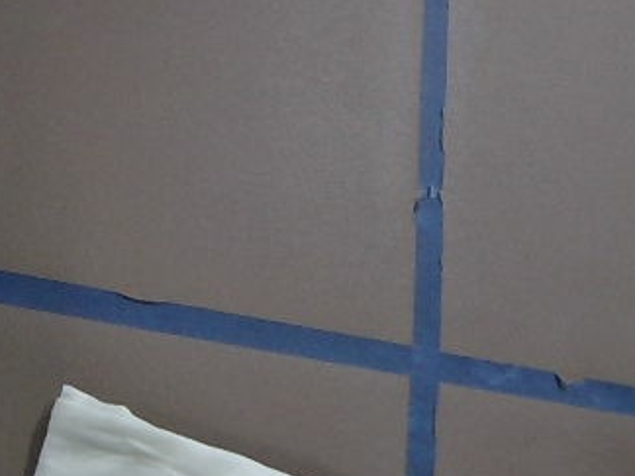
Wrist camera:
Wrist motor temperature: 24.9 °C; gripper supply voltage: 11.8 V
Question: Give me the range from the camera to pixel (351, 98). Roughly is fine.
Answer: 33 cm.

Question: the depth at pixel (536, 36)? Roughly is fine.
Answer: 36 cm.

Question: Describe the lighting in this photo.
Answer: The lighting is dim and fairly even, with no strong glare.

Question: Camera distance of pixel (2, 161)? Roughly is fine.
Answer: 28 cm.

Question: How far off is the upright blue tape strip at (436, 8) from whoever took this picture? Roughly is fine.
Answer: 35 cm.

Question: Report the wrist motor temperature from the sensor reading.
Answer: The wrist motor temperature is 24.9 °C.

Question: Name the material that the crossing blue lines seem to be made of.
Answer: Adhesive masking tape

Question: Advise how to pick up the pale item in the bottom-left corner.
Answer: Pinch an edge gently and lift

